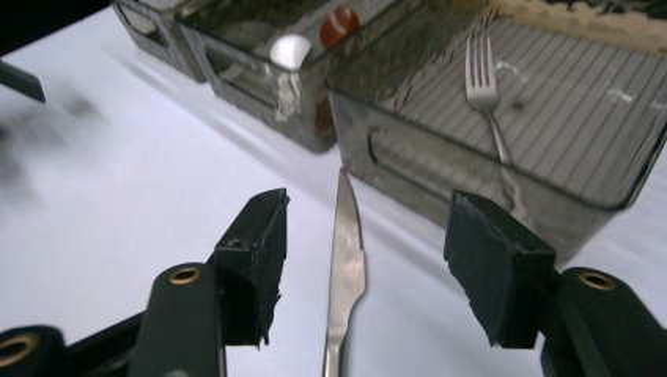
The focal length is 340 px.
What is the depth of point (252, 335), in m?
0.073
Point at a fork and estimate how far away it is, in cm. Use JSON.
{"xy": [480, 65], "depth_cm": 29.4}
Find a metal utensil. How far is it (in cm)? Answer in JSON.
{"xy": [346, 286], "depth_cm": 19.6}
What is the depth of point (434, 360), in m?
0.169
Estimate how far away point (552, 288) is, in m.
0.068
